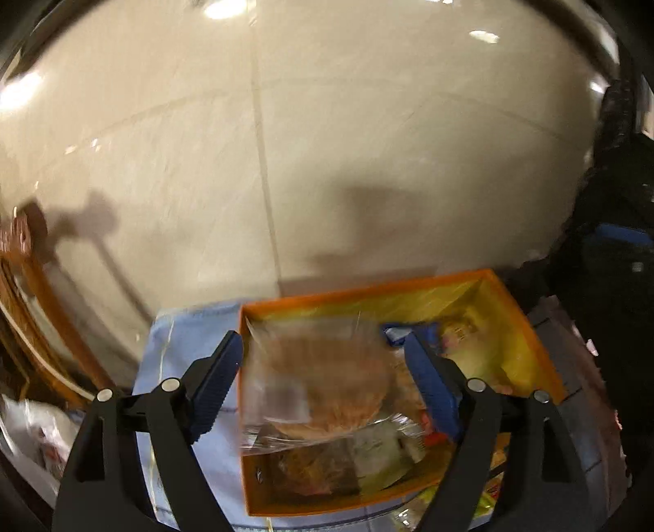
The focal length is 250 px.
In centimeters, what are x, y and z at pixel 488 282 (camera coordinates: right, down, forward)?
(23.6, 1.9, 30.5)

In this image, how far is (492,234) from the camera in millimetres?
355

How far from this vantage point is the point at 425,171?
28.0 cm

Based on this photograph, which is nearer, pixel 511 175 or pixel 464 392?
pixel 464 392

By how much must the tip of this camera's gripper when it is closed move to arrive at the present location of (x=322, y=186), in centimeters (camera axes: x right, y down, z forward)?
(0.0, -13.1, 15.6)

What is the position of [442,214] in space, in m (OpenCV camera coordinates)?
(0.170, -0.077, 0.325)

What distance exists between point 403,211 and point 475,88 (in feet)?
0.649

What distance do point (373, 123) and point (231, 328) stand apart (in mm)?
348

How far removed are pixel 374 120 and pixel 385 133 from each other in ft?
0.065

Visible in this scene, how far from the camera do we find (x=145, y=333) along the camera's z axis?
0.457 m

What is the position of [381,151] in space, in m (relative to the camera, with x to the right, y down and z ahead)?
(0.067, -0.134, 0.261)

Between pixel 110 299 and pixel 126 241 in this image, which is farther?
pixel 110 299

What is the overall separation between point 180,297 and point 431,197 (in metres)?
0.427

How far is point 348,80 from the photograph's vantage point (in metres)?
0.205

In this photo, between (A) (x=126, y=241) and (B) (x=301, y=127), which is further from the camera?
(A) (x=126, y=241)

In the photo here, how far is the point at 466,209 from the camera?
32.0 centimetres

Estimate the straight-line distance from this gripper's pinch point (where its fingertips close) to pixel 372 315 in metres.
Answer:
0.198

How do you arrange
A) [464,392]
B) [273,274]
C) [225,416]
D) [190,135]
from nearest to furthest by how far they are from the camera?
[464,392]
[190,135]
[225,416]
[273,274]

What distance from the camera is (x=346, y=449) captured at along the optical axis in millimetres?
206

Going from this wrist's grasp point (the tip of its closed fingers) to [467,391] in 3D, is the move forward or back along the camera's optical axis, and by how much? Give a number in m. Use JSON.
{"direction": "back", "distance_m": 0.062}

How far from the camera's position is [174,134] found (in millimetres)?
219

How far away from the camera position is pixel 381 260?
14.61 inches

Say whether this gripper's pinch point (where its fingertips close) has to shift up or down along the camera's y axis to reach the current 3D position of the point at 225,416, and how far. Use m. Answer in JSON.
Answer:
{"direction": "down", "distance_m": 0.158}

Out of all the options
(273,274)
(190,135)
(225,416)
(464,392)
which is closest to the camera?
(464,392)

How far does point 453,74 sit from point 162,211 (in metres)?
0.399

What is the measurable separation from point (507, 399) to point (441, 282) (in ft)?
0.834

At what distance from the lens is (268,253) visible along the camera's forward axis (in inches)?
13.59
